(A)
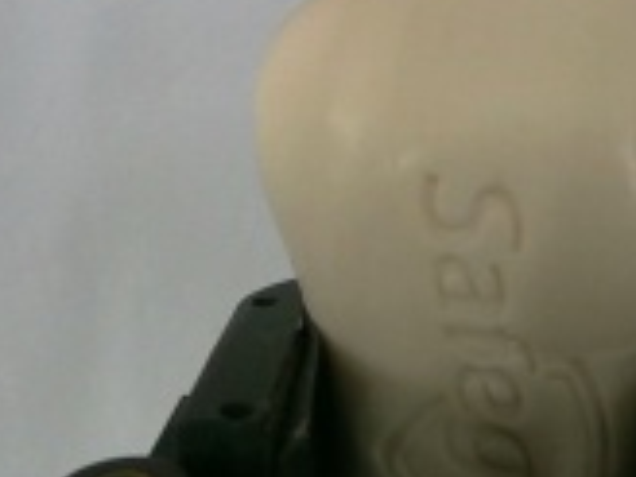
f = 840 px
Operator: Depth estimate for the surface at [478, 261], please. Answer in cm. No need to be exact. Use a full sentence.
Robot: Measured from the camera, the surface at [478, 261] is 7 cm away.
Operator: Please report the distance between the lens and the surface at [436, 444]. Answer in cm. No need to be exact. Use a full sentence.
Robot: Seen from the camera, the surface at [436, 444] lies at a depth of 8 cm.
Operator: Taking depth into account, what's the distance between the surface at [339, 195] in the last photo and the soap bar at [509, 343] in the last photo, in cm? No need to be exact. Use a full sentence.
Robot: The vector from the surface at [339, 195] in the last photo to the soap bar at [509, 343] in the last photo has a length of 2 cm.
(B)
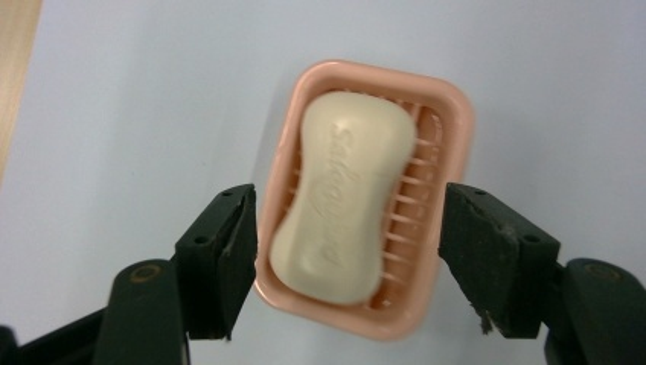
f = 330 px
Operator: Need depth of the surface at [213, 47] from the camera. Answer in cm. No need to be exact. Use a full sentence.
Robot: The surface at [213, 47] lies at roughly 20 cm from the camera.
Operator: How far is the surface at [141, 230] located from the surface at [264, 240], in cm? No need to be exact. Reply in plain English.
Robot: Straight-line distance, the surface at [141, 230] to the surface at [264, 240]: 9 cm.
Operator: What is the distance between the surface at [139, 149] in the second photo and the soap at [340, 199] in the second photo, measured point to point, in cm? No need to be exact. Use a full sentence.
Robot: The estimated distance from the soap at [340, 199] in the second photo to the surface at [139, 149] in the second photo is 14 cm.
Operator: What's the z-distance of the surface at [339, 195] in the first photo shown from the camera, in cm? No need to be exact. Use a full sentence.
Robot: Along the camera's viewing axis, the surface at [339, 195] in the first photo shown is 7 cm out.
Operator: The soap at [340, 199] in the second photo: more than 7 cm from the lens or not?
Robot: yes
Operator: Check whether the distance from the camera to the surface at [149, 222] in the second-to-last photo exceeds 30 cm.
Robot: no
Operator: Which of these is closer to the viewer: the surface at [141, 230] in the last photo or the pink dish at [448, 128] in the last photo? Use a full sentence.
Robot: Comparing the surface at [141, 230] in the last photo and the pink dish at [448, 128] in the last photo, the smaller distance from the camera belongs to the pink dish at [448, 128] in the last photo.
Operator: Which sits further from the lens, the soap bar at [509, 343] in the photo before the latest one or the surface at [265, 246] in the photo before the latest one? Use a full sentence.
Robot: Looking at the surface at [265, 246] in the photo before the latest one and the soap bar at [509, 343] in the photo before the latest one, the one further back is the surface at [265, 246] in the photo before the latest one.
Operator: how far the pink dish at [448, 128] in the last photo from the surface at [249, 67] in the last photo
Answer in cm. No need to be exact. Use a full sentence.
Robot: From the pink dish at [448, 128] in the last photo to the surface at [249, 67] in the last photo it is 12 cm.
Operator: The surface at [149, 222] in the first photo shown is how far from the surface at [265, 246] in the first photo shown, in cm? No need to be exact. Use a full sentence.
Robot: The surface at [265, 246] in the first photo shown and the surface at [149, 222] in the first photo shown are 2 cm apart.
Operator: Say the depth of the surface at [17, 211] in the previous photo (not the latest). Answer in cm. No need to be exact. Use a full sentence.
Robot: The z-distance from the camera to the surface at [17, 211] in the previous photo (not the latest) is 17 cm.
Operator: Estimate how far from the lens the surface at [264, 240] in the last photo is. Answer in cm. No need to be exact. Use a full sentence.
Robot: From the lens, the surface at [264, 240] in the last photo is about 17 cm away.
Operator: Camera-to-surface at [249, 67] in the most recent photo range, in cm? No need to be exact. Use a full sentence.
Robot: The distance from the camera to the surface at [249, 67] in the most recent photo is 20 cm.
